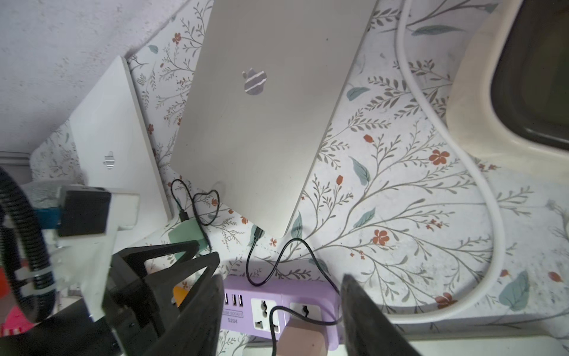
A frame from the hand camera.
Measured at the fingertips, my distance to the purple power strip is 0.15 m.
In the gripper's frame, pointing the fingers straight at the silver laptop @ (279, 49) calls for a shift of 0.01 m left and 0.11 m up.
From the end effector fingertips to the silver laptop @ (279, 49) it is 0.24 m.
